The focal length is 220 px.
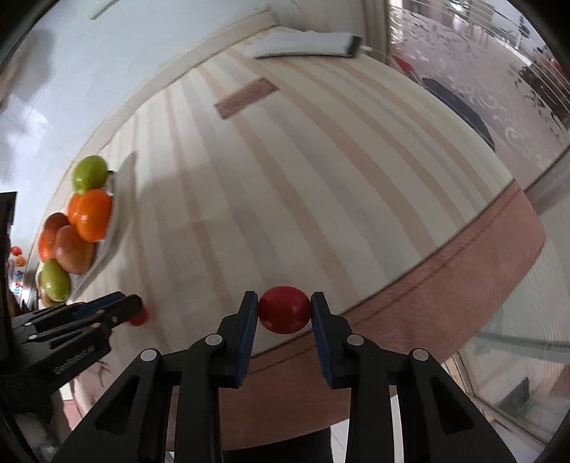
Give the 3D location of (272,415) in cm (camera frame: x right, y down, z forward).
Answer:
(-0.8, 13.7, 13.4)

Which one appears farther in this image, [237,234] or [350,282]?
[237,234]

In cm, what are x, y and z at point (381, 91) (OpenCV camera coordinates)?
(10.7, -16.4, 18.1)

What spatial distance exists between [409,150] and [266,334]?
0.636 ft

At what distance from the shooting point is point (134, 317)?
166 millimetres

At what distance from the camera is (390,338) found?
0.424 feet

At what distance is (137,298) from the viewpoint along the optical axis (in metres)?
0.154

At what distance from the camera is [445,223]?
137mm

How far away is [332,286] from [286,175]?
0.323 feet

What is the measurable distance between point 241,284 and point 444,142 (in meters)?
0.224

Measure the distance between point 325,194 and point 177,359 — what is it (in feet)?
0.487

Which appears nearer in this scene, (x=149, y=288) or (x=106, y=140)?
(x=149, y=288)

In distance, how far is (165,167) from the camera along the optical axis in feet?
0.766

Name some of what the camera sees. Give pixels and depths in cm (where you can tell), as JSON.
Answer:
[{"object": "brown band", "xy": [445, 285]}, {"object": "bowl", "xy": [114, 228], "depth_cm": 19.9}, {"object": "smooth red tomato", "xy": [284, 313], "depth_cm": 11.0}]

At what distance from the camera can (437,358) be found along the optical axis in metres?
0.114

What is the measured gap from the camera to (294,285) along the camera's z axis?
15.7 centimetres

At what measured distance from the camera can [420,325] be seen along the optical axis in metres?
0.125

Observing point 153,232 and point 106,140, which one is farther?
point 106,140
